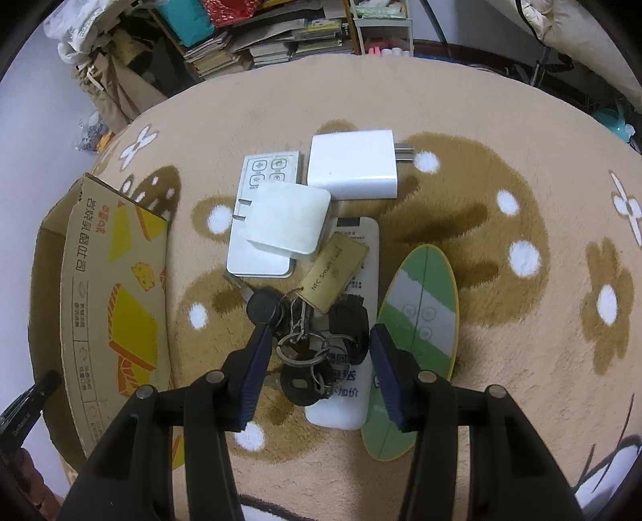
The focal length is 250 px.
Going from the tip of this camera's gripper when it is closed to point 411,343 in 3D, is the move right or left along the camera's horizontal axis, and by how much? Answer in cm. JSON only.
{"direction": "right", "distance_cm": 5.4}

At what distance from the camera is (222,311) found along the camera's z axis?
179mm

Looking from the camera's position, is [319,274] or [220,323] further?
[220,323]

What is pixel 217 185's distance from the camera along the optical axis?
8.30 inches

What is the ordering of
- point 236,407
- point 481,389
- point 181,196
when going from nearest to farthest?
point 236,407 < point 481,389 < point 181,196

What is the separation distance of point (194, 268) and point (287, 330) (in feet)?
0.33

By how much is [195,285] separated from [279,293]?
0.08 m

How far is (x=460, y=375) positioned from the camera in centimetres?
12.8

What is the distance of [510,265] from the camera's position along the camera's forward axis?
13.4 cm

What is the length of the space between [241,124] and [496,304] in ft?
0.95

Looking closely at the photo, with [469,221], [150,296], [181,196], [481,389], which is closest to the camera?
[481,389]

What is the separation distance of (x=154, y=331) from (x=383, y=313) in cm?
18.2

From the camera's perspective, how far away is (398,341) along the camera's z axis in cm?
14.2

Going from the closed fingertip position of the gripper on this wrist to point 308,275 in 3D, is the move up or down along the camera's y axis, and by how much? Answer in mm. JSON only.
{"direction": "up", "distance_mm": 30}

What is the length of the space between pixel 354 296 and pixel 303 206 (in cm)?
6.3

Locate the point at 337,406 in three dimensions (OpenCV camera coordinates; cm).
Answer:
(1.1, 8.3, 13.0)

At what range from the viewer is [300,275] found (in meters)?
0.17

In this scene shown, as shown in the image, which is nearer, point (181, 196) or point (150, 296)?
point (150, 296)

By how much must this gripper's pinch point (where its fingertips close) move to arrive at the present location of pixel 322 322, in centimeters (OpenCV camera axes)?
(0.0, -0.2, 1.8)

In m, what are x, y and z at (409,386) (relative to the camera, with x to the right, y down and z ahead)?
(0.028, 0.038, 0.069)

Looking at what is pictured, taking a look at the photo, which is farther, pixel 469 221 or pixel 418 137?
pixel 418 137

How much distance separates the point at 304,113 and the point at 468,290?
215 millimetres

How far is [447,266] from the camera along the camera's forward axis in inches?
5.44

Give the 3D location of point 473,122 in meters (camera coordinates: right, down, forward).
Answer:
(0.142, -0.133, 0.168)

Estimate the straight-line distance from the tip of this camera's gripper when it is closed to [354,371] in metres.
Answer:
0.03

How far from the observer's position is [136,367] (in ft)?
0.46

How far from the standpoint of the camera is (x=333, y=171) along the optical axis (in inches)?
6.25
